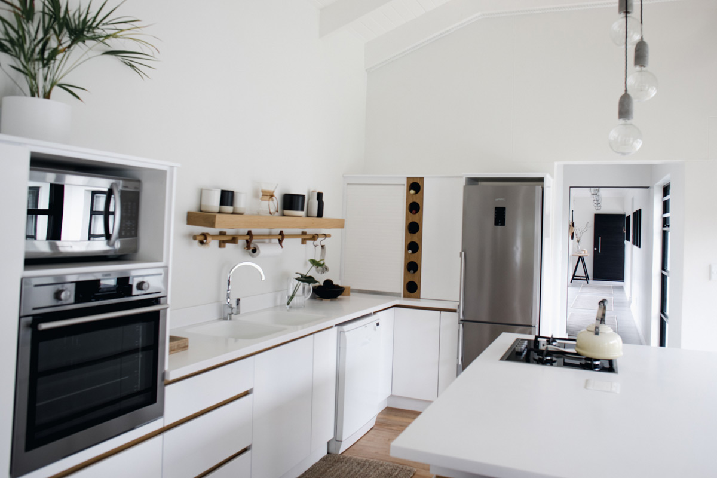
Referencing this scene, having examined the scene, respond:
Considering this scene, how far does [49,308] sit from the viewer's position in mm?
1631

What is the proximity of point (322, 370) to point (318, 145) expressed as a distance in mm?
1868

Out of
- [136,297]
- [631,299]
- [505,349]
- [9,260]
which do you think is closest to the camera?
[9,260]

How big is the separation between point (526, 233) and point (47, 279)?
319 centimetres

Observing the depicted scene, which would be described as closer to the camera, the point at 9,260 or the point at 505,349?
the point at 9,260

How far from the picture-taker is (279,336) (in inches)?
107

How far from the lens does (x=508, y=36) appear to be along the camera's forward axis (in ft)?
15.1

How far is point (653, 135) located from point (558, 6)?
132cm

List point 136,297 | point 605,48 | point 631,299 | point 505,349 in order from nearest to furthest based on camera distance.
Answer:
1. point 136,297
2. point 505,349
3. point 605,48
4. point 631,299

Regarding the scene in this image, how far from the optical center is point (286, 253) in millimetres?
3922

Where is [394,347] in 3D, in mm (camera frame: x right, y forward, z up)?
(286, 4312, -873)

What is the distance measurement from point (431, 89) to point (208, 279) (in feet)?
9.23

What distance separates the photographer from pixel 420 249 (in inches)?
179

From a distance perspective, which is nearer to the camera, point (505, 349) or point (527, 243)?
point (505, 349)

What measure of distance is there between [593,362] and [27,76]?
2.53m

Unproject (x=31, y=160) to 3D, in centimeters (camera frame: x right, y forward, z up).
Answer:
(-113, 185, 27)

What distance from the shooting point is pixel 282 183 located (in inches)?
149

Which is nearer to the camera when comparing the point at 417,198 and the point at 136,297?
the point at 136,297

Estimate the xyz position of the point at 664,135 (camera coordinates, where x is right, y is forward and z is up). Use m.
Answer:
(2.39, 4.20, 0.81)

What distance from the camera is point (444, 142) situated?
15.8ft

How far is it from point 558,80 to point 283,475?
368 centimetres

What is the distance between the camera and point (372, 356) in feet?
12.4

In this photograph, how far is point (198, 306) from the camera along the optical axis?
3.00m
